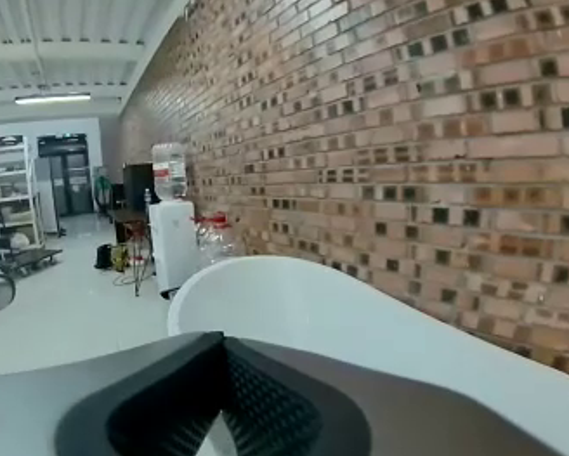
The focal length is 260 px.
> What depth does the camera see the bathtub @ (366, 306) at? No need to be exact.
3 feet
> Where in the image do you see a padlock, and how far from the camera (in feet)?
padlock not visible
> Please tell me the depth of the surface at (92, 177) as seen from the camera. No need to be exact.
13 feet
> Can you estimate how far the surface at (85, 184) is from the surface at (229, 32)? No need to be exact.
15 feet
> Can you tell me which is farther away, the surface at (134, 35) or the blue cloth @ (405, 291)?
not in the image
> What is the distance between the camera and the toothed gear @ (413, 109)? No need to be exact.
not in the image
